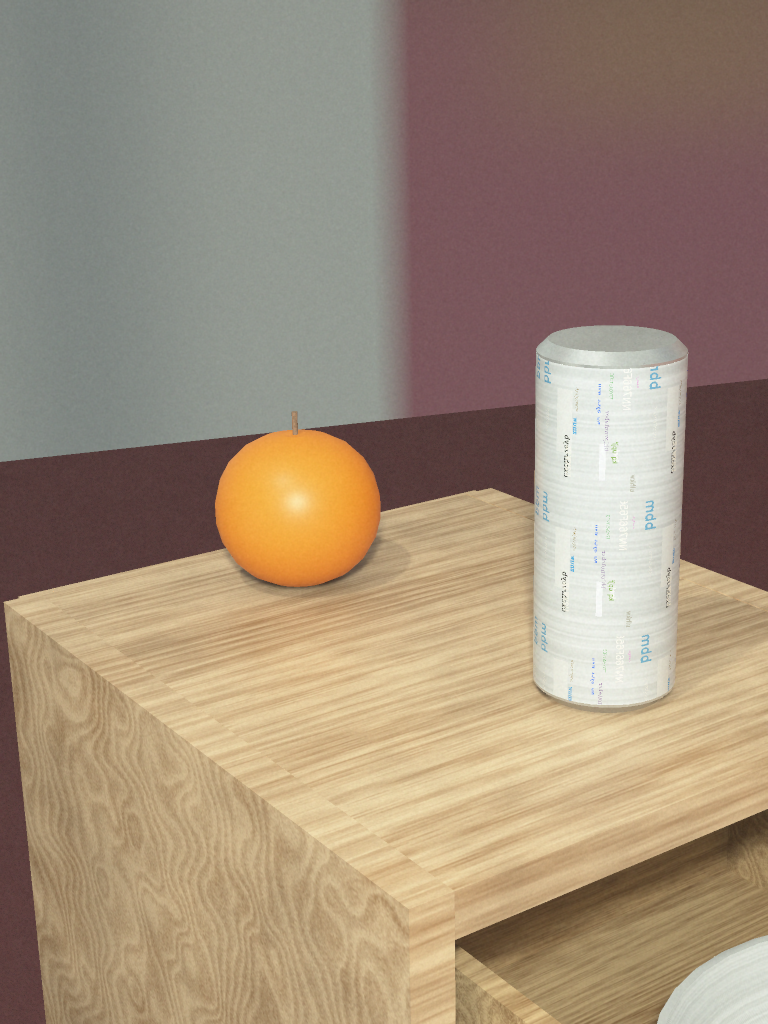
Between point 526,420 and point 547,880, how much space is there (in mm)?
5010

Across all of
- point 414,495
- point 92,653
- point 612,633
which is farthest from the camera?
point 414,495

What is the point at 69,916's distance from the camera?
0.709 meters

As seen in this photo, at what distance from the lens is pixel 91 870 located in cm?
67.4

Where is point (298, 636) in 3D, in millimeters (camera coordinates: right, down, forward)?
(-35, 51, 657)

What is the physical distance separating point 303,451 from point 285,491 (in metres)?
0.021

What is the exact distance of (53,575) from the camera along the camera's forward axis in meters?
4.095

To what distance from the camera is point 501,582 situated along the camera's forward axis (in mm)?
712

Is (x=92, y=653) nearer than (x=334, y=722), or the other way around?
(x=334, y=722)

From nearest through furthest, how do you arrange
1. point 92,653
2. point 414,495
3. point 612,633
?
point 612,633 < point 92,653 < point 414,495

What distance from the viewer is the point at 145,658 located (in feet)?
2.095

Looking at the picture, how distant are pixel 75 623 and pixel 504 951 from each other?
0.730ft

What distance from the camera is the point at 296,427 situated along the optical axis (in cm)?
69.8

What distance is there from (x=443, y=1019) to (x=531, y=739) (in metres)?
0.116

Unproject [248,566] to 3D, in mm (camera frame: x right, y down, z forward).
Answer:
(-59, 24, 696)

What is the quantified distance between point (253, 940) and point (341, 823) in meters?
0.073

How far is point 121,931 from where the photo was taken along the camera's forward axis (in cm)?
65.8

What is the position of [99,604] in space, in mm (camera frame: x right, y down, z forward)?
(-124, 40, 696)

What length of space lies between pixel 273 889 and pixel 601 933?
181mm

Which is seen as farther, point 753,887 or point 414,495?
point 414,495

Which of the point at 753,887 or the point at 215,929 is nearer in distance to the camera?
the point at 215,929

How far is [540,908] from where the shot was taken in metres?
0.636

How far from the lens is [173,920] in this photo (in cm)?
60.9
